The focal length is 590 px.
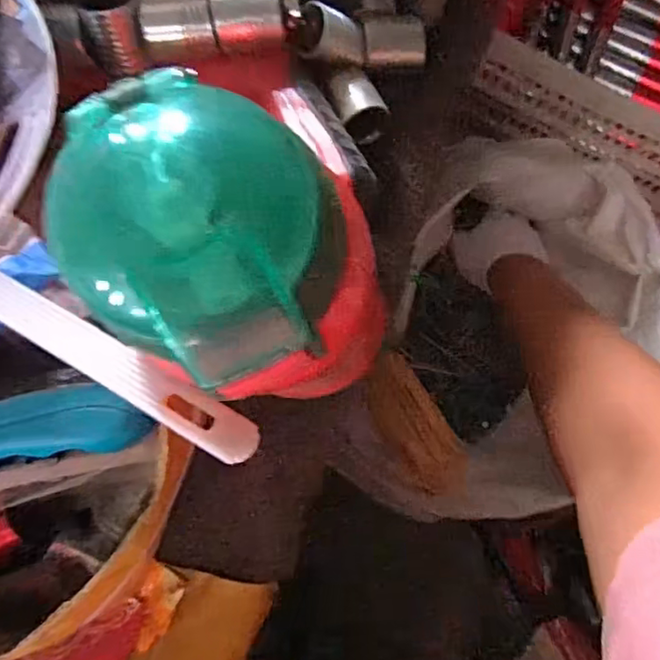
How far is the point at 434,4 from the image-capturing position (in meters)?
0.302

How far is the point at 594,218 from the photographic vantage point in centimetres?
50.9

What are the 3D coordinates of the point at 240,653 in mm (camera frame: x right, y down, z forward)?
(-41, 157, 306)

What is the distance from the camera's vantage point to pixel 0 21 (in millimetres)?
252

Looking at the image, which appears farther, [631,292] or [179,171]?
[631,292]

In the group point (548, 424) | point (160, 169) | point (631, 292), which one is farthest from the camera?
point (631, 292)

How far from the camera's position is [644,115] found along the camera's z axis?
26.02 inches

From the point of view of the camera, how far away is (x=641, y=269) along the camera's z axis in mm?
482

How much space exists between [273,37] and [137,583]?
0.910ft

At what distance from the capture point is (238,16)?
283 millimetres

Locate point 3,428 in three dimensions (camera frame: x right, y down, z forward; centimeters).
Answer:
(-11.5, 3.4, 23.2)

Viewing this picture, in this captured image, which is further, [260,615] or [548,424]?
[548,424]

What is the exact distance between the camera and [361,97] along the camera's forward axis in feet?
0.985

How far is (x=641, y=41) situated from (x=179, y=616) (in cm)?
93.0

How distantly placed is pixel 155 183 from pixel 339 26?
0.706 ft

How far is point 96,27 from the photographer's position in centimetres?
28.5

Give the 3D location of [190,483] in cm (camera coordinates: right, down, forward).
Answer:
(-6.6, 7.4, 30.6)

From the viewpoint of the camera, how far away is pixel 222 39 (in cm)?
28.6

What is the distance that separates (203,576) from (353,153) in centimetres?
22.0

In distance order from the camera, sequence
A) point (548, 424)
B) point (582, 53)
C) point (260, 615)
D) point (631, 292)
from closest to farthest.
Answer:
point (260, 615)
point (548, 424)
point (631, 292)
point (582, 53)

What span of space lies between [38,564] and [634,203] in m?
0.484

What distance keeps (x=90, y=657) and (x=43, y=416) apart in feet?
0.470
